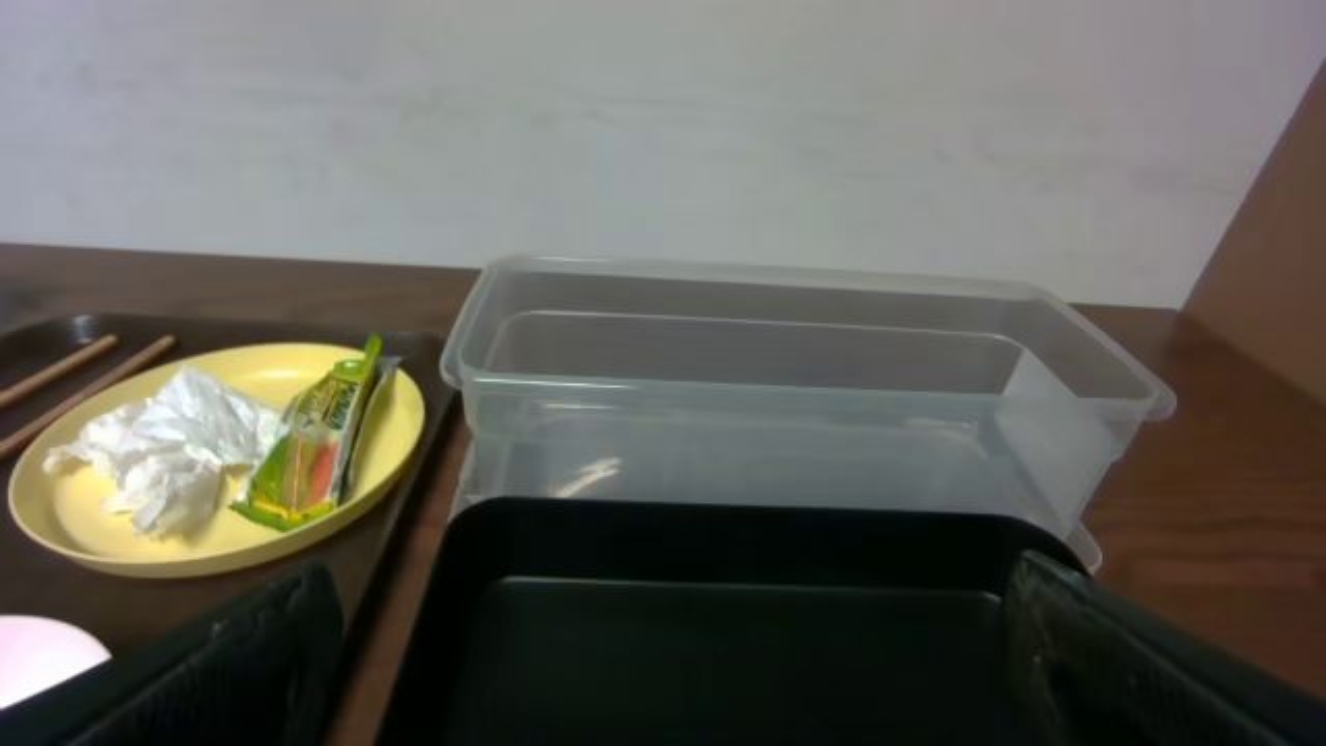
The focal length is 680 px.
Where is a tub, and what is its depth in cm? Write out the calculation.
Position in the image: (809, 394)
Opposite edges: (443, 374), (1136, 430)
Size in the image = √((1136 - 443)² + (430 - 374)²) = 695 px
Actual size ≈ 29.4 cm
Distance = focal length · actual size / size in the image = 680 · 29.4 / 695 = 28.8 cm
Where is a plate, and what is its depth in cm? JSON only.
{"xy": [83, 519], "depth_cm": 30.7}
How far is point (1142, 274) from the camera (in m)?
0.59
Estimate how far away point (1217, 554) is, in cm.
33.7
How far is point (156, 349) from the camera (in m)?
0.43
